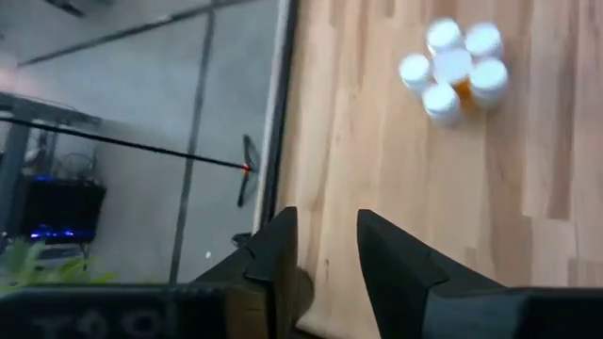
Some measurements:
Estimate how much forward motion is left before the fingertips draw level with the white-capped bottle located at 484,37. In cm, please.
Around 28.0 centimetres to go.
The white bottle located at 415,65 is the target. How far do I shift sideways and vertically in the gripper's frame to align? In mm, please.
Move 130 millimetres to the right and 51 millimetres up.
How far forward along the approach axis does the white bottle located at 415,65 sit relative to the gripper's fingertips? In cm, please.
Roughly 30.9 centimetres ahead of the tips.
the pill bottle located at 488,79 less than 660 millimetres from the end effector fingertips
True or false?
True.
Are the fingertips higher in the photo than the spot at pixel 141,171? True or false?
False.
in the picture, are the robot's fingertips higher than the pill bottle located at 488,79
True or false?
False.
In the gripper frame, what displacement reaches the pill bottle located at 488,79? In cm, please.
The hand-frame displacement from the fingertips to the pill bottle located at 488,79 is 19.5 centimetres to the right, 3.8 centimetres up and 25.7 centimetres forward.
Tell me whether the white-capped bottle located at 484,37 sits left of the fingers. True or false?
False.
